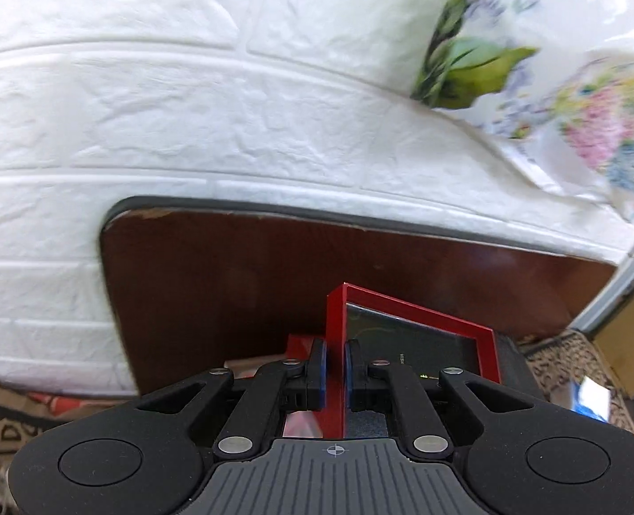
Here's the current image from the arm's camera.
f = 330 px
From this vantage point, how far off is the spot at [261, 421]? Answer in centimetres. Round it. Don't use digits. Seven centimetres.
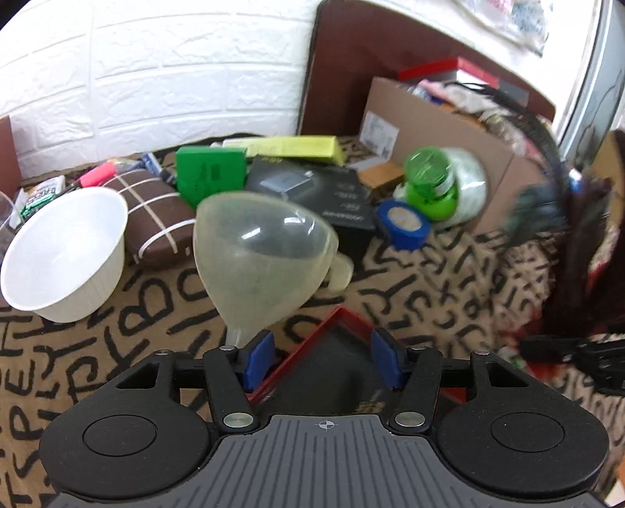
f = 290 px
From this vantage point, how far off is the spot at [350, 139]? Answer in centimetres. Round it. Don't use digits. Forty-six centimetres.
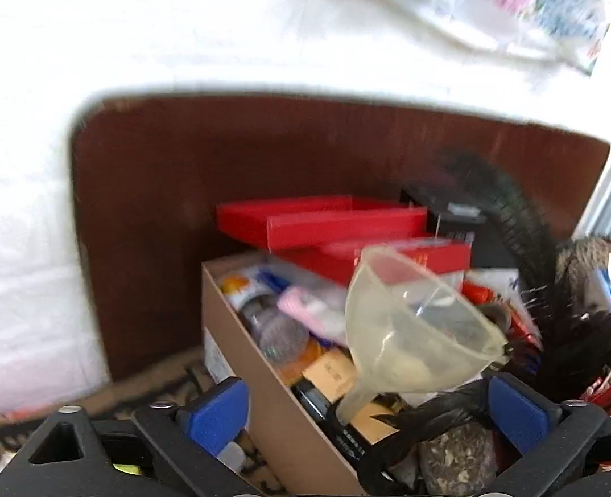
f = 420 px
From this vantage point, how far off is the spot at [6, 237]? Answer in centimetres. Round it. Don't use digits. Twenty-six centimetres.
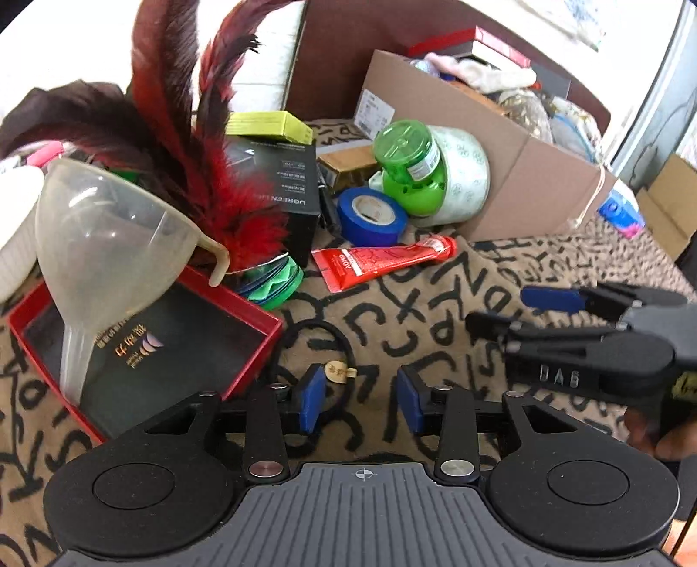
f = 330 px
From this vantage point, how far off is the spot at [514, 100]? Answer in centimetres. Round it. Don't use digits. Twenty-six centimetres.
